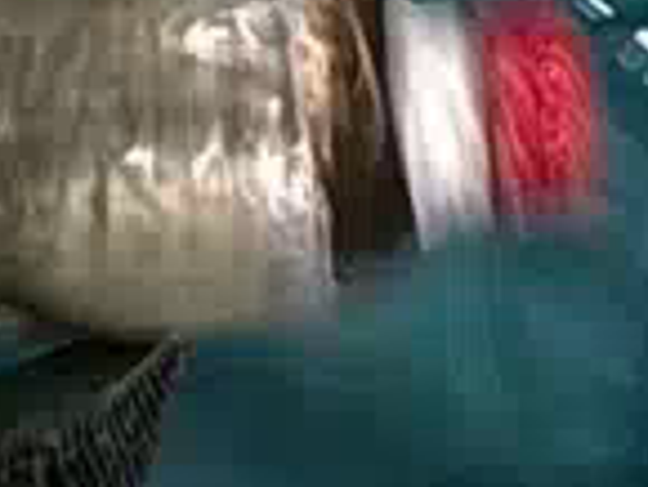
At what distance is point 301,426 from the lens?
0.327 meters

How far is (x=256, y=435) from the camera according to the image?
32.3 cm

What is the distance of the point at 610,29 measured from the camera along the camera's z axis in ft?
1.064

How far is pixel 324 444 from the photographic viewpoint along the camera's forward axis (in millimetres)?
330

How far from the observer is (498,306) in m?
0.346

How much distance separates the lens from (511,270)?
0.347 metres
